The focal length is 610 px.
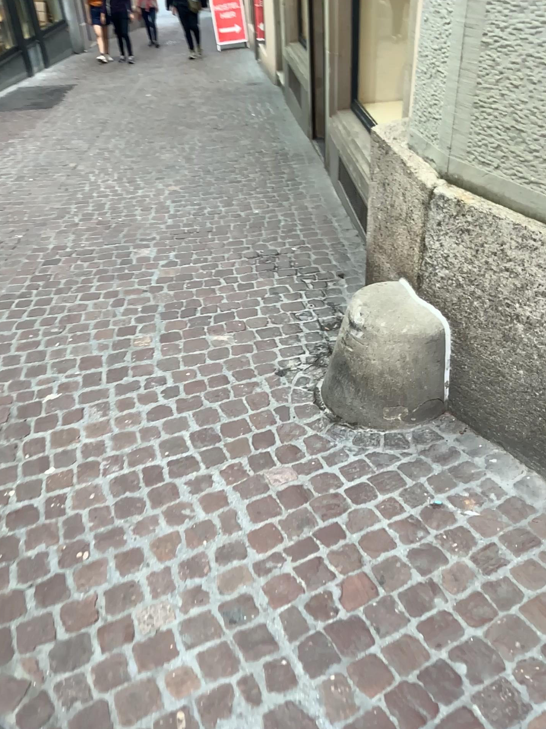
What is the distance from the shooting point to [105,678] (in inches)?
56.6

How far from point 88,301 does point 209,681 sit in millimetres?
2193

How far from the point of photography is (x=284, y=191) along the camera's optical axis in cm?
440

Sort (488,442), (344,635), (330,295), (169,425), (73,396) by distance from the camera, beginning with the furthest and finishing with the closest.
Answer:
(330,295) → (73,396) → (169,425) → (488,442) → (344,635)

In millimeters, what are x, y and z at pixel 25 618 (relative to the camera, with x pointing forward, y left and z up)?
(1596, 645, -659)

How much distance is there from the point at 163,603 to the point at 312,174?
377 centimetres

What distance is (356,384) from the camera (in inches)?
81.8

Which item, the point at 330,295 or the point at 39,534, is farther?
the point at 330,295

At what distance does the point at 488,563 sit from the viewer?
62.5 inches

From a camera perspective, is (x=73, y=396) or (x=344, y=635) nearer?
(x=344, y=635)

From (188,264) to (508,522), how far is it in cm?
231

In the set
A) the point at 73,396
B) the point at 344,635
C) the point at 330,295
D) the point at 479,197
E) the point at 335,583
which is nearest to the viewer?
the point at 344,635

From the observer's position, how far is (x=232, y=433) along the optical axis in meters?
2.15

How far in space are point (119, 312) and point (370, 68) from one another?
2616 millimetres

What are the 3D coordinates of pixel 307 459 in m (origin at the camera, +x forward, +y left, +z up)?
(2.00, -0.11, -0.31)

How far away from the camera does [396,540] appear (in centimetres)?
168

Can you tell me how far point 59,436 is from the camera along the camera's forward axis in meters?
2.24

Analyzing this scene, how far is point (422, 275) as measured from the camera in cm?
206

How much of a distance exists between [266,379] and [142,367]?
55 centimetres

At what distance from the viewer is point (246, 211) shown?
4.10 m

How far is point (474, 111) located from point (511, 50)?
186mm

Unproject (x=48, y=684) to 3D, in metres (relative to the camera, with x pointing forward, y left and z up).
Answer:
(1.45, 0.53, -0.75)
